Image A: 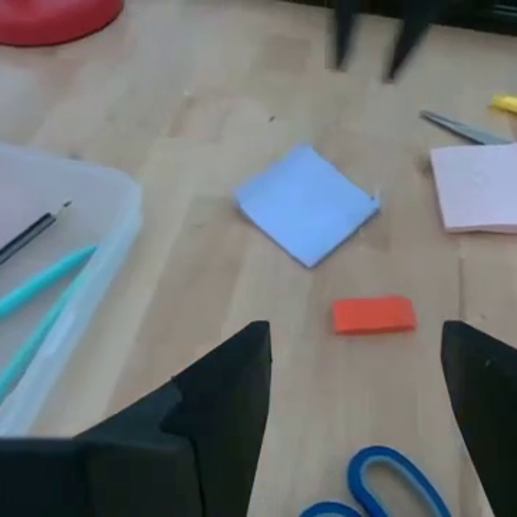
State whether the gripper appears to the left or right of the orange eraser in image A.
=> left
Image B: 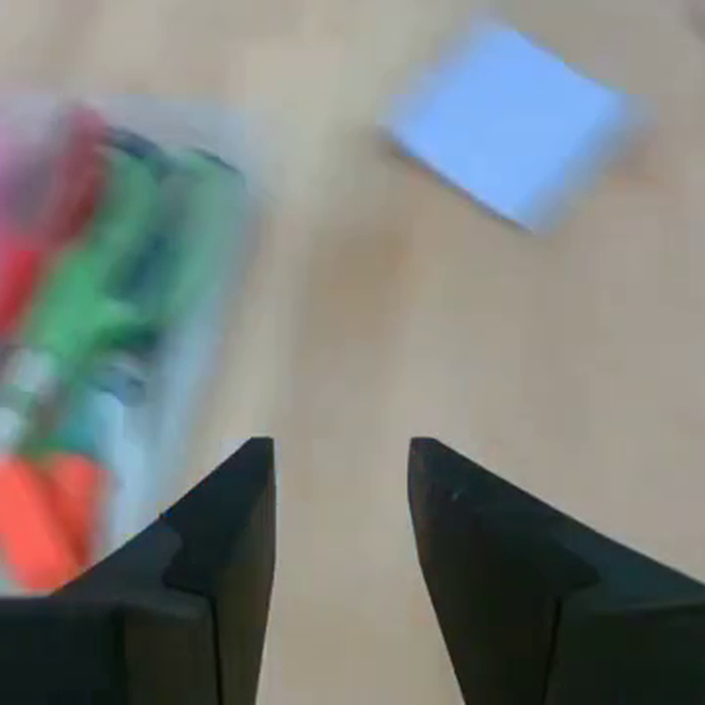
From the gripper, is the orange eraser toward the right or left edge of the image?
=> left
